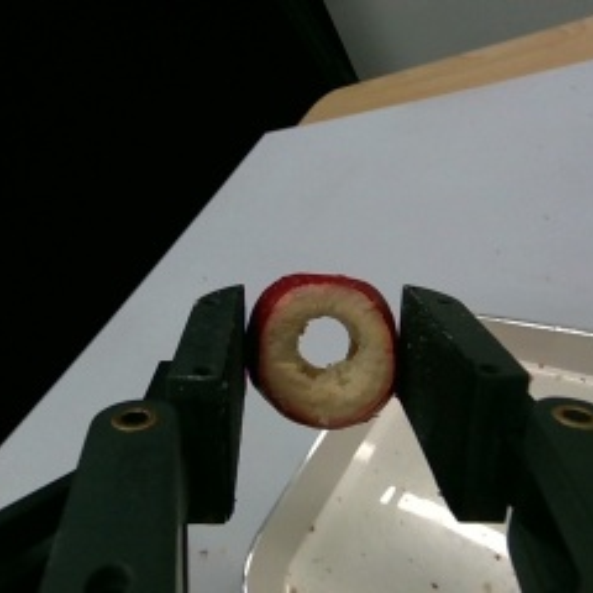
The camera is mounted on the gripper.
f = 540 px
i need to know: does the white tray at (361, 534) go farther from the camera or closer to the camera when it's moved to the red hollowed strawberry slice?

closer

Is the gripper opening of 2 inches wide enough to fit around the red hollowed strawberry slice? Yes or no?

yes

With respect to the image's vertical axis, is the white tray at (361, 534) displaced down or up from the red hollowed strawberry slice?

down

